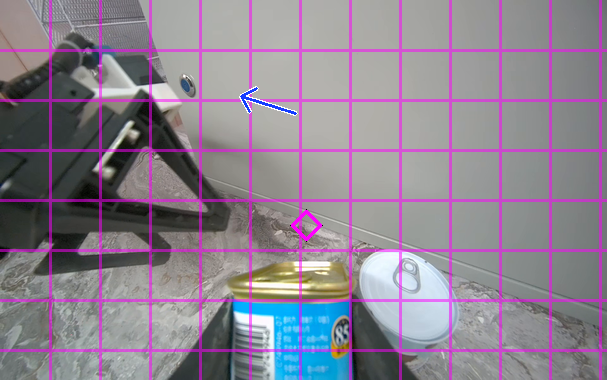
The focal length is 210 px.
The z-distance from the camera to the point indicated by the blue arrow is 259 millimeters.
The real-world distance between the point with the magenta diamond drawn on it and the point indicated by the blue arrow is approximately 189 millimeters.
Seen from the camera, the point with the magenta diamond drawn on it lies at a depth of 319 millimeters.
